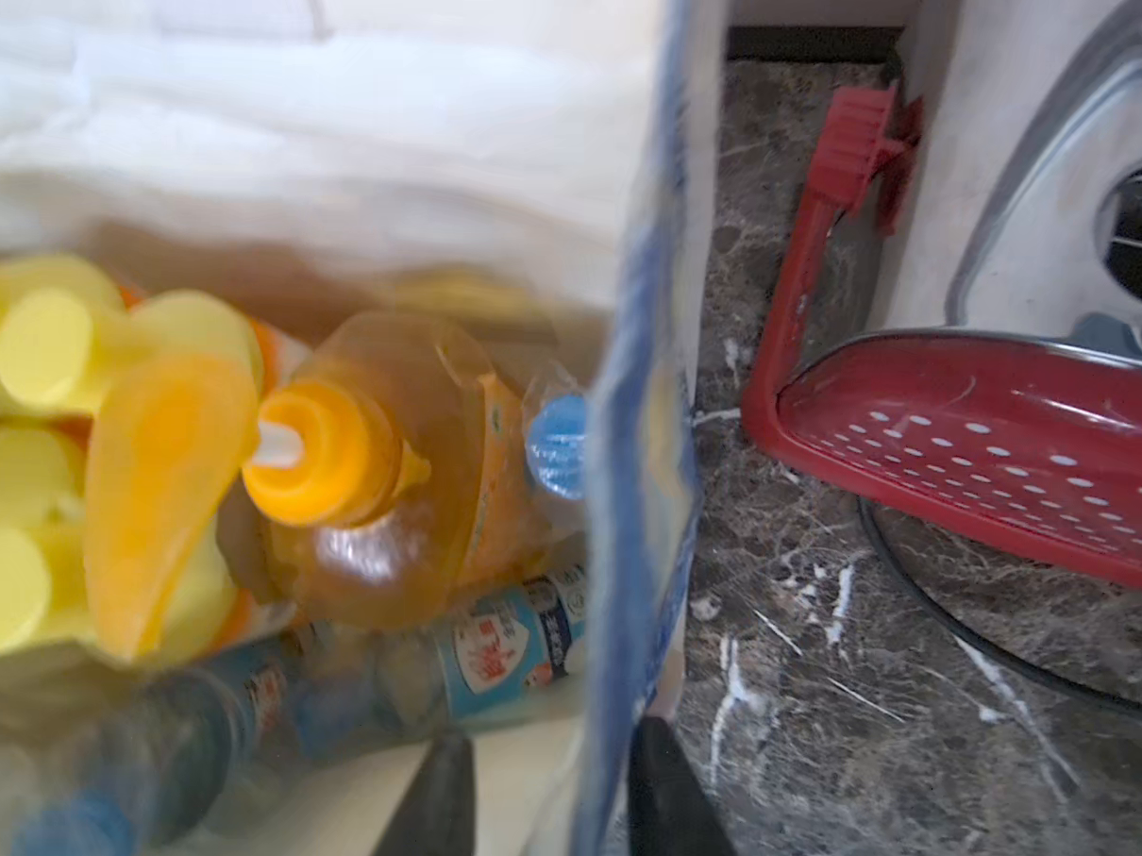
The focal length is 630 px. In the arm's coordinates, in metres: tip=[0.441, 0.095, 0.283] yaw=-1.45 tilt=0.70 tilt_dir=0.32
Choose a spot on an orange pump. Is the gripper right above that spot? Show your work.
Orange pump: at (394, 509)
Where the gripper would land: (631, 603)
Error right in the picture ≈ -0.058 m
Error up in the picture ≈ 0.038 m
Picture right, in the arm's axes = (cos(yaw), sin(yaw)) = (cos(-1.45), sin(-1.45)) = (0.121, -0.993)
Picture up, in the arm's axes = (-sin(yaw), cos(yaw)) = (0.993, 0.121)
Move = error right × picture right + error up × picture up = -0.058 × (0.121, -0.993) + 0.038 × (0.993, 0.121) = (0.031, 0.062) m
Goal = tip + move = (0.441, 0.095) + (0.031, 0.062) = (0.472, 0.157) m
Distance to move = √(0.031² + 0.062²) = 0.069 m
Lined up (within 0.02 m)? 0.069 ≥ 0.02, so no
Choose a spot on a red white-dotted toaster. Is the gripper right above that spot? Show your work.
Red white-dotted toaster: at (1118, 461)
Where the gripper would land: (631, 603)
Error right in the picture ≈ 0.143 m
Error up in the picture ≈ 0.051 m
Picture right, in the arm's axes = (cos(yaw), sin(yaw)) = (cos(-1.45), sin(-1.45)) = (0.121, -0.993)
Picture up, in the arm's axes = (-sin(yaw), cos(yaw)) = (0.993, 0.121)
Move = error right × picture right + error up × picture up = 0.143 × (0.121, -0.993) + 0.051 × (0.993, 0.121) = (0.068, -0.136) m
Goal = tip + move = (0.441, 0.095) + (0.068, -0.136) = (0.509, -0.041) m
Distance to move = √(0.068² + (-0.136)²) = 0.152 m
Lined up (within 0.02 m)? 0.152 ≥ 0.02, so no
